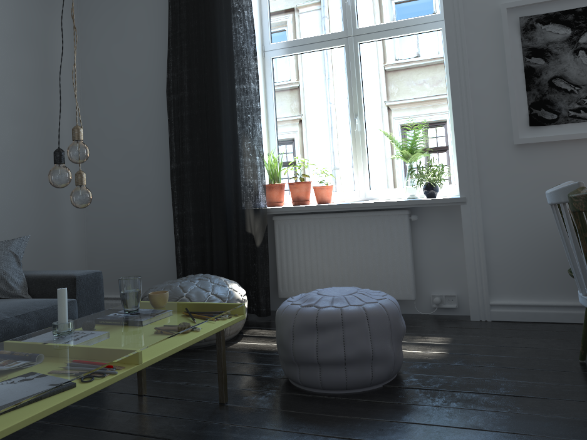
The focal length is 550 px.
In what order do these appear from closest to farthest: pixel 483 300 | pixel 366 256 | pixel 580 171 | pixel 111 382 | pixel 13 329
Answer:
pixel 111 382 < pixel 13 329 < pixel 580 171 < pixel 483 300 < pixel 366 256

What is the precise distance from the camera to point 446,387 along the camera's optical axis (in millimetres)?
2456

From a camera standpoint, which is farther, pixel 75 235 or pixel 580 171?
pixel 75 235

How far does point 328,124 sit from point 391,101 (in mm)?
535

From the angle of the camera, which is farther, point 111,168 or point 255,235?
point 111,168

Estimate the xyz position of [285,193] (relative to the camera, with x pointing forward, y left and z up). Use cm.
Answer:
(455, 7, 22)

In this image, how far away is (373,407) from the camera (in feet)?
7.55

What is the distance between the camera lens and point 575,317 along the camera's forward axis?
3.31 meters

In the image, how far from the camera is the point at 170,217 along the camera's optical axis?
443 cm

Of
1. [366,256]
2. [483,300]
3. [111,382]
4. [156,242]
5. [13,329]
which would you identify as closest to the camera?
[111,382]

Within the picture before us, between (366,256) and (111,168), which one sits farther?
(111,168)

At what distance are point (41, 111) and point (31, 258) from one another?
1.16 meters

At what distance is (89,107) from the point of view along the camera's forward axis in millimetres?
4694

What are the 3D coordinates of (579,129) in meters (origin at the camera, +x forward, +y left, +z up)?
(3.23, -1.70, 0.54)

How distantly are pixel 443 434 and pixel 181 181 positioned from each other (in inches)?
108

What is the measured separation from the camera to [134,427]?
89.1 inches

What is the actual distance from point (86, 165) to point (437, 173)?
2950mm

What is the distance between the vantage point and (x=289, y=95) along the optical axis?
4.48 m

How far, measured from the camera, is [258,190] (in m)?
3.92

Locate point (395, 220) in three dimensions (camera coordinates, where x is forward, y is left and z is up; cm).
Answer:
(373, -69, 0)

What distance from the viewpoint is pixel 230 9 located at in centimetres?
395

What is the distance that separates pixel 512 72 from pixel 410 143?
85cm

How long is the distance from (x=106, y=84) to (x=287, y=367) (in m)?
3.13
